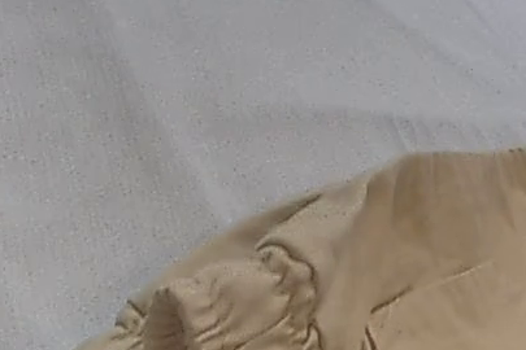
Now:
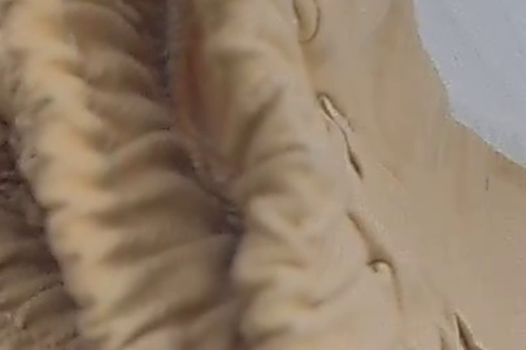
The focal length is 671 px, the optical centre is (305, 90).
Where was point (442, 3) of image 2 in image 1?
[388, 15]
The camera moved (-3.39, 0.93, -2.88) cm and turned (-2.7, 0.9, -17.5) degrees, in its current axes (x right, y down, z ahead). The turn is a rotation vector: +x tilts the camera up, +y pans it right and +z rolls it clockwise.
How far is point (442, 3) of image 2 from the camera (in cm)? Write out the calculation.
Same point in image 1: (388, 15)
Lens distortion: small
Without the rotation = (388, 15) rotated by (2.7, -0.9, 17.5) degrees = (401, 10)
Disparity in x = 401 - 442 = -41 px
Pixels from centre = 401 - 305 = 96 px
Depth = (focal length * move right - pixels from centre * move ahead) / disparity = (671 * (-3.39) - 96 * (-2.88)) / (-41) = (-2274.69 - (-276.48)) / (-41) = -1998.21 / (-41) = 48.7 cm
